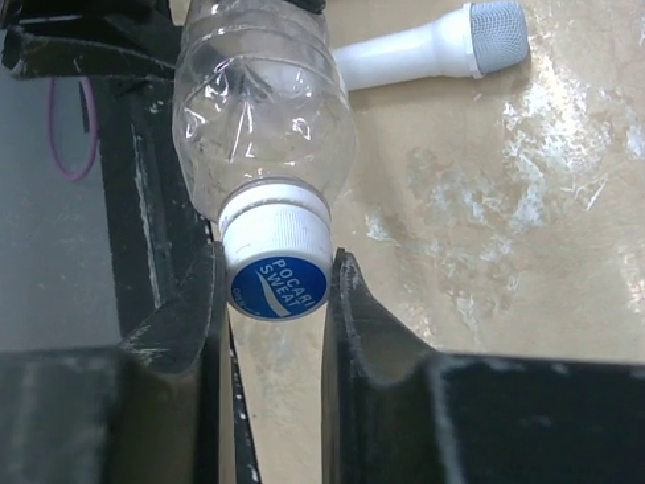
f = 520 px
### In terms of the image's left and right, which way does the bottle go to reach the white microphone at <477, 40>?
right

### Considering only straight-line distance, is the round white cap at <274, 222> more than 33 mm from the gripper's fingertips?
nope

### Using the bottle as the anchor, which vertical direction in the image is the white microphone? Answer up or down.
up

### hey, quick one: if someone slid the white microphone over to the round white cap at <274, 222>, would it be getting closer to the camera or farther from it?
closer

